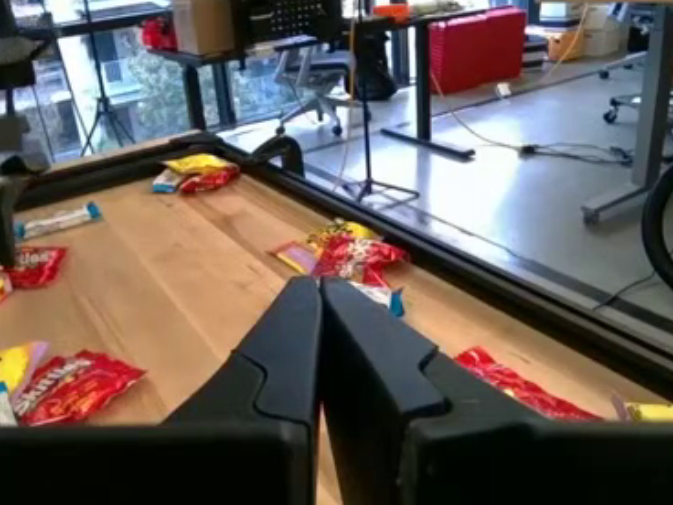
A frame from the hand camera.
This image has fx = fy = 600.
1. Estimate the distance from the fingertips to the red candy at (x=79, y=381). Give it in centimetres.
31.5cm
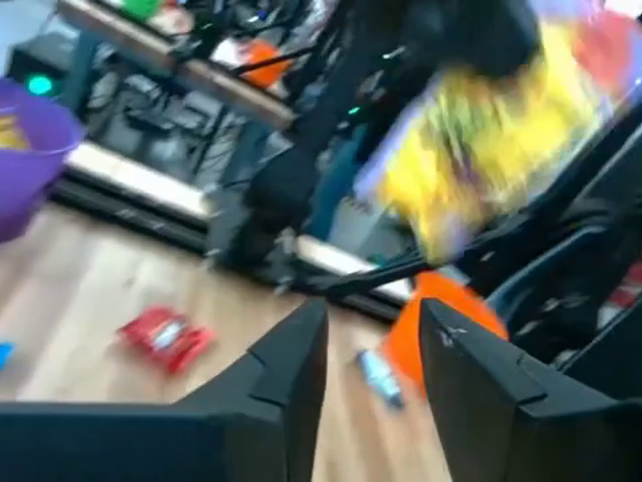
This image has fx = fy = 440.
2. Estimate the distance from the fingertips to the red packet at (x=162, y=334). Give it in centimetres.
37.5cm
